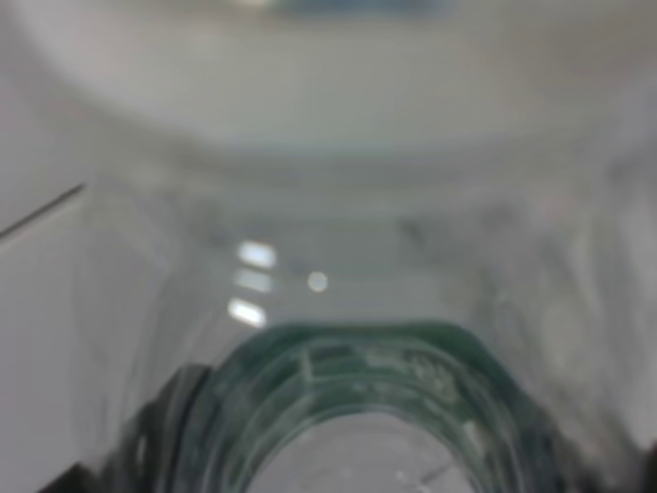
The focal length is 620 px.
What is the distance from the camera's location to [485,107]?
239 mm

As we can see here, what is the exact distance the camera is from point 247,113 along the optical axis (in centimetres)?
23.5

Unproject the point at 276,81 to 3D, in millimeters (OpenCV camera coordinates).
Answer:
(-19, -62, 239)

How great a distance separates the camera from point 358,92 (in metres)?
0.239

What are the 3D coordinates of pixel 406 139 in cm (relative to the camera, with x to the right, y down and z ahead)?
(2.9, -3.9, 23.3)

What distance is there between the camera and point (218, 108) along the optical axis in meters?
0.235

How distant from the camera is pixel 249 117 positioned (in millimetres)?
234

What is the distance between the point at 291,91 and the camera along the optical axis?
9.38 inches

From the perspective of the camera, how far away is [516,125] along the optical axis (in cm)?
23.8

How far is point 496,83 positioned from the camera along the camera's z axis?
0.242m
